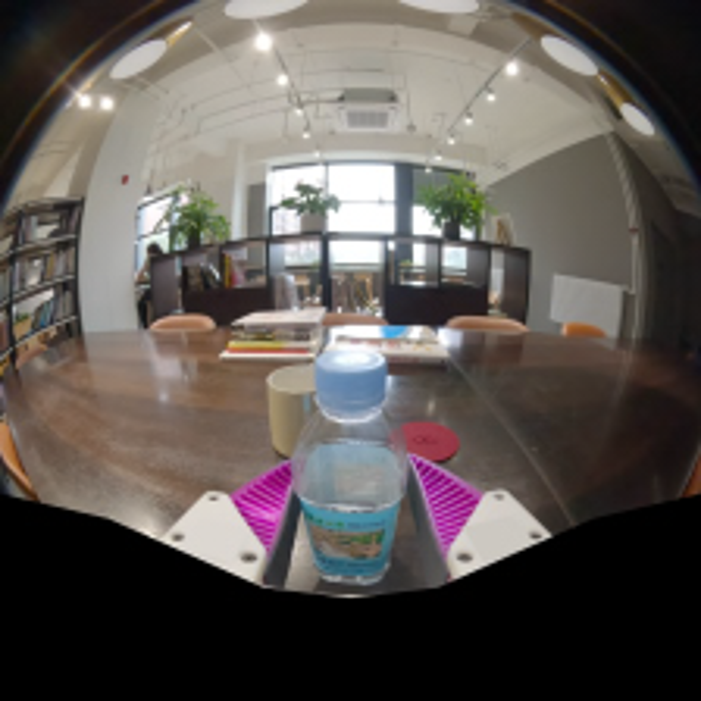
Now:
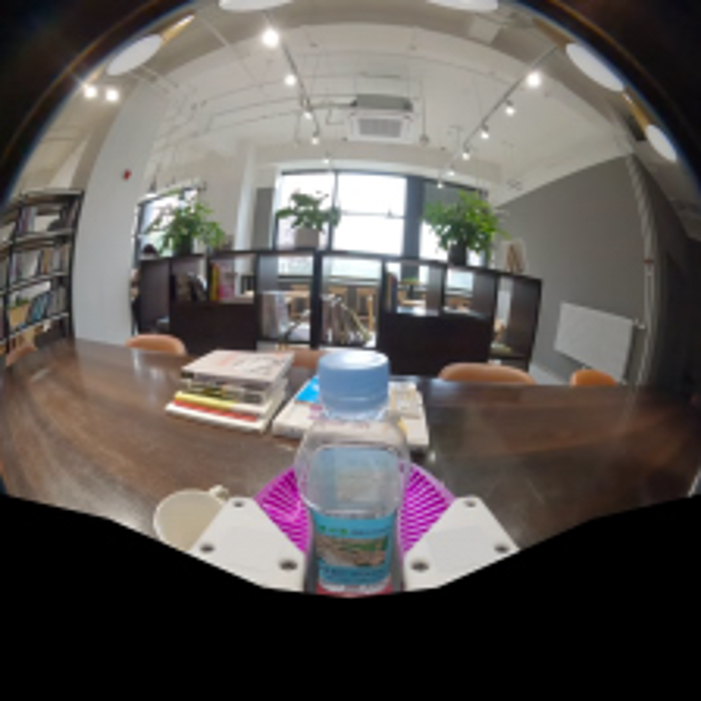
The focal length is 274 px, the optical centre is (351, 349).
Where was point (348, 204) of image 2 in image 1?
[340, 193]
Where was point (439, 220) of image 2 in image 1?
[431, 202]
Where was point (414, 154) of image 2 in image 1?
[401, 142]
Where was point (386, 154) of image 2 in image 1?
[373, 144]
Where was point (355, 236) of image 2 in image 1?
[348, 221]
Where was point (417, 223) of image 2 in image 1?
[408, 207]
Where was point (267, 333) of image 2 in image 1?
hidden
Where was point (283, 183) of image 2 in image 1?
[274, 177]
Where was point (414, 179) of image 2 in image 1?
[402, 166]
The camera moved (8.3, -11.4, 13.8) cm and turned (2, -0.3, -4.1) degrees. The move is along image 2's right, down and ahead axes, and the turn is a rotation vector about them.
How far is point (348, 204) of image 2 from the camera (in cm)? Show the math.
Same point in image 1: (340, 193)
Lens distortion: too large to triangulate
Estimated depth ≈ 552.3 cm
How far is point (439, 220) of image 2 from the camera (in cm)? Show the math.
Same point in image 1: (431, 202)
Lens distortion: too large to triangulate
Estimated depth ≈ 164.2 cm
